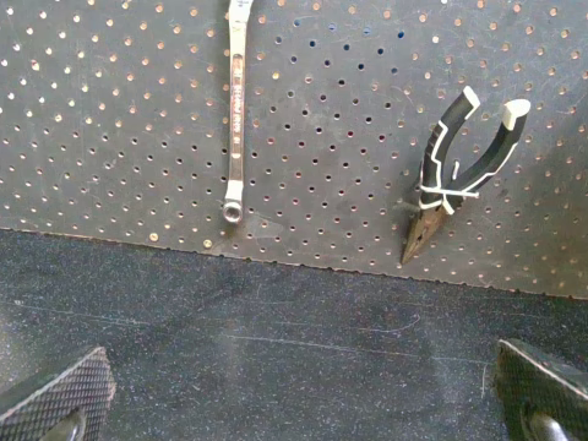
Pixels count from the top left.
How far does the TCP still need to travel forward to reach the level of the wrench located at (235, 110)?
24.2 centimeters.
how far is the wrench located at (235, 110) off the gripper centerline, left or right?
6.0 centimeters left.
